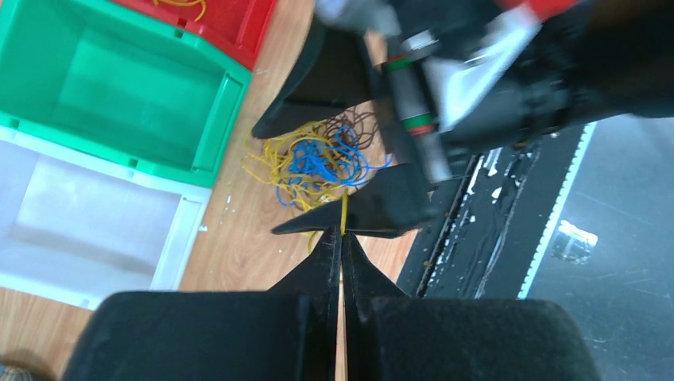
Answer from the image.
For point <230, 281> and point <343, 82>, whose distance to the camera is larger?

point <230, 281>

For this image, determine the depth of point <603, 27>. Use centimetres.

12.2

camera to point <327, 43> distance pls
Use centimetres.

15.4

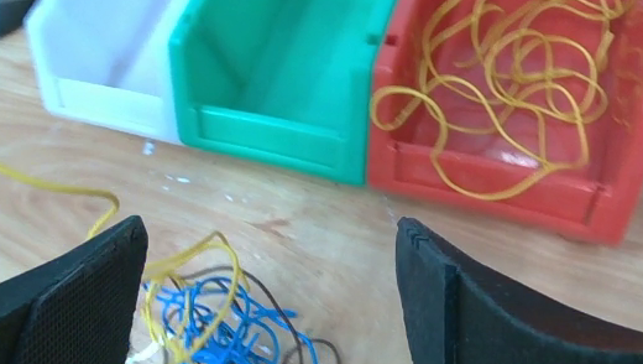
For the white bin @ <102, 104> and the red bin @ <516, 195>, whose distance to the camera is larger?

white bin

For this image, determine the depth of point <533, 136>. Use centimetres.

29.5

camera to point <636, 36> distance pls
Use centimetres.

24.8

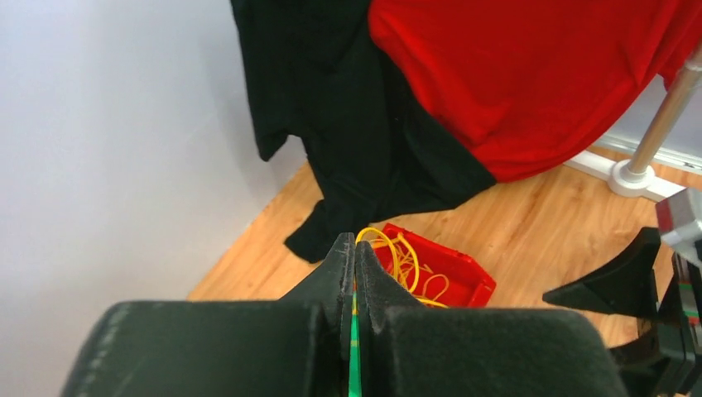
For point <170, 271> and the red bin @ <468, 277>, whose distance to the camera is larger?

point <170, 271>

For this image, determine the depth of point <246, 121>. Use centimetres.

62.5

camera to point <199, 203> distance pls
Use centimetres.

61.4

